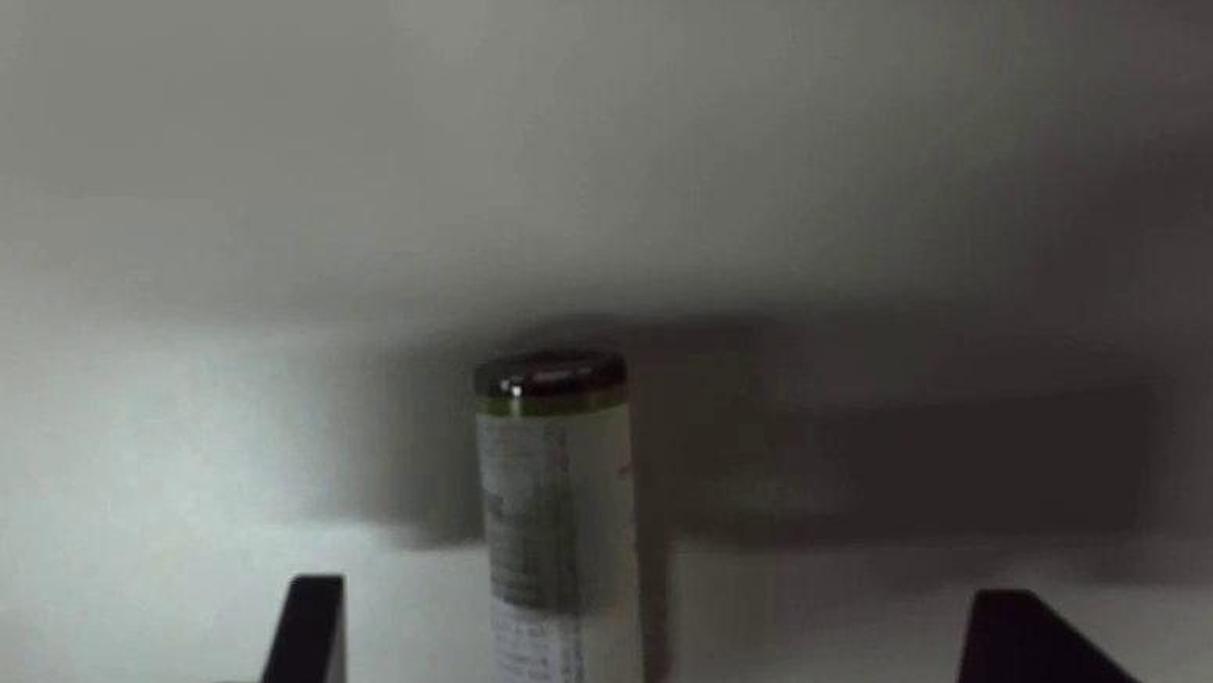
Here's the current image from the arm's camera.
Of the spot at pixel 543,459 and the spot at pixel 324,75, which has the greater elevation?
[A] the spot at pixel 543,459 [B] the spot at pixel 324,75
[A] the spot at pixel 543,459

